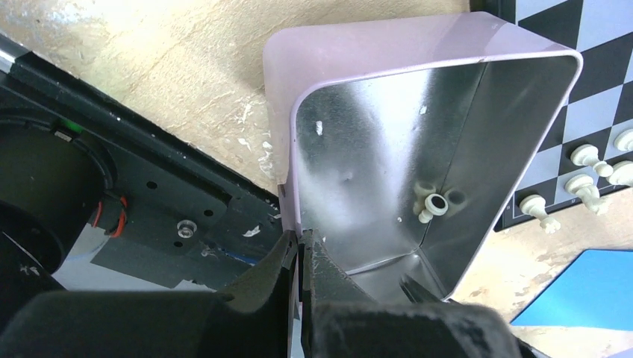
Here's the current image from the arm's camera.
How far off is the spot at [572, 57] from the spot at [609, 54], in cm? The distance is about 9.2 centimeters.
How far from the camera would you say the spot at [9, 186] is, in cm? About 13.2 centimeters.
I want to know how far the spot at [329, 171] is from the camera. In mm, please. Maybe 183 millimeters.
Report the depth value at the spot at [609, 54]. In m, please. 0.175 meters or so.
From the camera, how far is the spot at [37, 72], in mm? It's about 156 millimeters away.
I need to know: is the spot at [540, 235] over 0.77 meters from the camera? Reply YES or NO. NO
